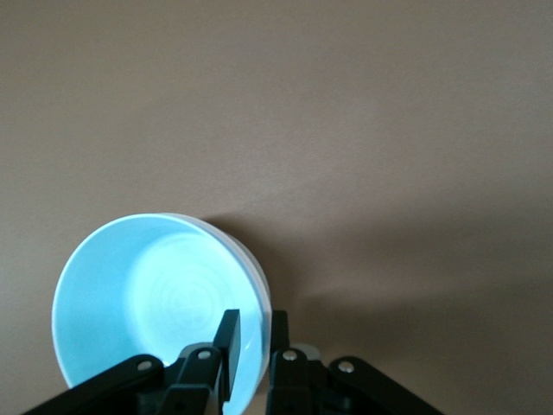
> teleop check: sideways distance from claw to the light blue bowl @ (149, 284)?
7.3 centimeters left
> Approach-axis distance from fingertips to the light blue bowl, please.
5.3 centimeters
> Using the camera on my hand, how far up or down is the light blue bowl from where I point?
0.5 centimeters up
